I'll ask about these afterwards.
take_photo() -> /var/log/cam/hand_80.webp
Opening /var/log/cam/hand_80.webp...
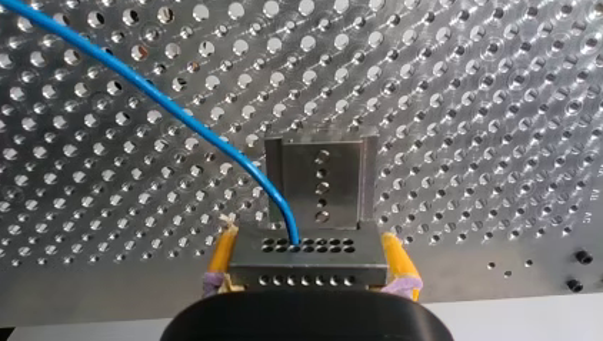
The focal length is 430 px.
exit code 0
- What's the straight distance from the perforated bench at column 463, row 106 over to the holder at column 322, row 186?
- About 0.160 m
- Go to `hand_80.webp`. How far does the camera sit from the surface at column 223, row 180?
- About 0.299 m
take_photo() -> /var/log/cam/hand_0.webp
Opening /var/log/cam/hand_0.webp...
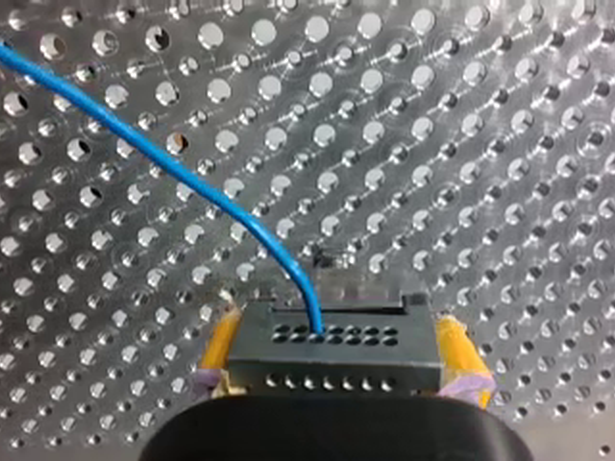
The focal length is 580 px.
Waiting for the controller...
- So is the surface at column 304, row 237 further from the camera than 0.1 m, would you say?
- Yes
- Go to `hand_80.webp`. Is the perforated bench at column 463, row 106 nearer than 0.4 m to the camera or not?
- Yes
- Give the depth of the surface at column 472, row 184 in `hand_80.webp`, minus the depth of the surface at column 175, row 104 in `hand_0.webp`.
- 0.075 m
